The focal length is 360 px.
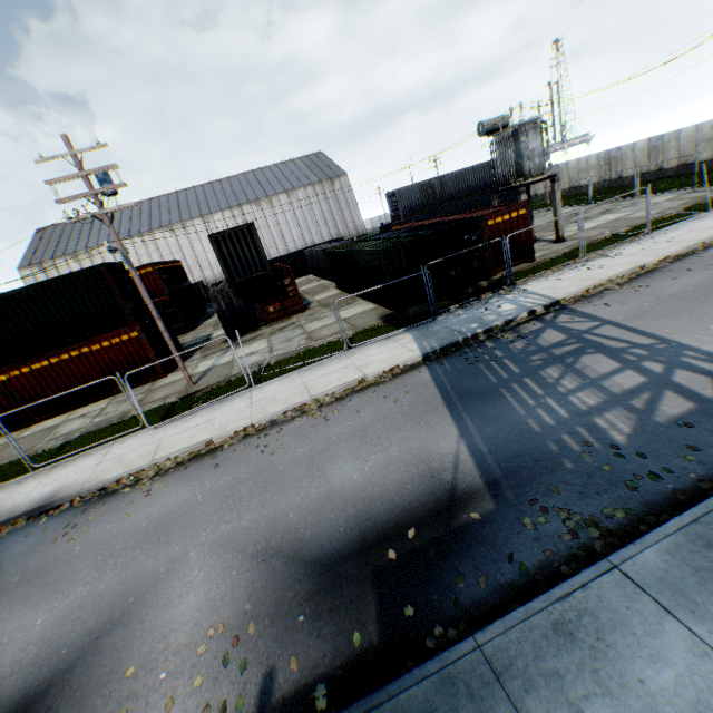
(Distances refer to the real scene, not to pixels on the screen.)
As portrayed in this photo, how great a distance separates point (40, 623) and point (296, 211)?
5591 cm

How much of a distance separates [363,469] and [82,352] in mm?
16535

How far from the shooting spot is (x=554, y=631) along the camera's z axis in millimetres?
3787

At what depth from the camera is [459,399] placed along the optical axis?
28.9 feet

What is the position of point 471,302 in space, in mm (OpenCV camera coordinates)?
(4839, -2268, 14961)

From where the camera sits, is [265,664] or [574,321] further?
[574,321]

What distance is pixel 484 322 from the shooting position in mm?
12477

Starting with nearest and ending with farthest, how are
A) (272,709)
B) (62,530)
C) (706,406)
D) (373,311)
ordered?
(272,709), (706,406), (62,530), (373,311)

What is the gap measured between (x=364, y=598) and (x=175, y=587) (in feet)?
11.2

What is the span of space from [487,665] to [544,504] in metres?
2.51

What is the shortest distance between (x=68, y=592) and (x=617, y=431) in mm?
10504

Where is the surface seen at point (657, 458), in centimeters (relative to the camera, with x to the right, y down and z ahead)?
(474, 160, 561)

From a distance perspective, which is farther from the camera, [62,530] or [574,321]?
[574,321]

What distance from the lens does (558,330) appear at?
1070cm

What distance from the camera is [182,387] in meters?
15.9

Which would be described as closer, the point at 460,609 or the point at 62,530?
the point at 460,609

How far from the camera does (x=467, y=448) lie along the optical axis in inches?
279

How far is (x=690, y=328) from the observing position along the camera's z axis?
28.6 ft

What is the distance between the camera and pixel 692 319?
907cm

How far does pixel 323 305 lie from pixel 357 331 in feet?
26.4

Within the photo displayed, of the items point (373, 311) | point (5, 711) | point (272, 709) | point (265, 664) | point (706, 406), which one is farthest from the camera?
point (373, 311)

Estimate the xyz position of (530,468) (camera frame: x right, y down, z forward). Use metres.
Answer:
(3.01, 1.93, 6.16)

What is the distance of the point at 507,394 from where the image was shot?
27.5ft
